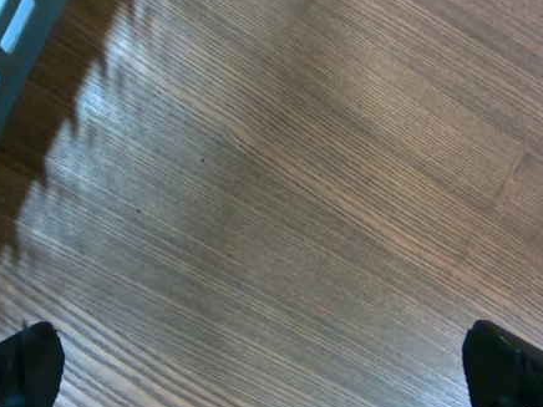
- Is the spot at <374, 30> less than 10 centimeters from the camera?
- no
